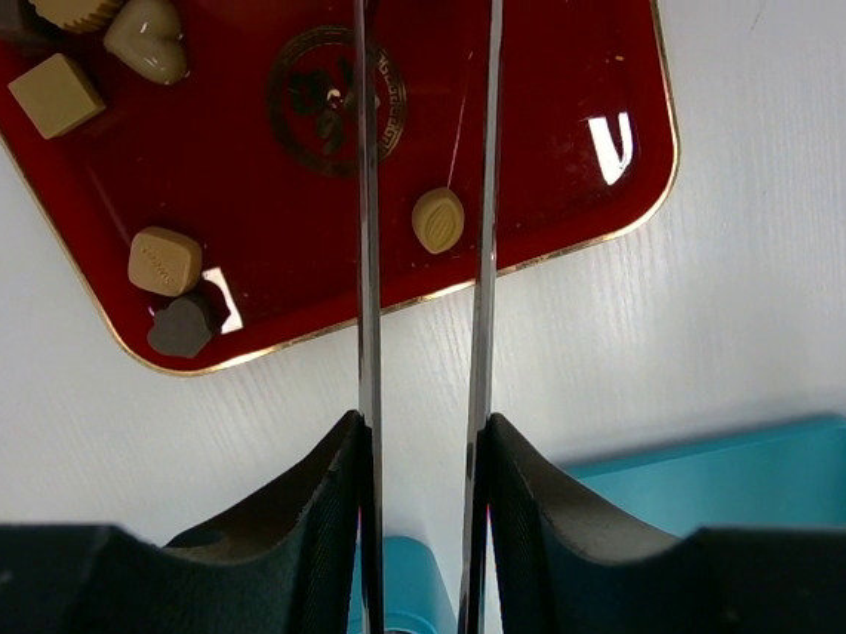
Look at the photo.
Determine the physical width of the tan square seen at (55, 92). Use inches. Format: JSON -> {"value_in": 1.0}
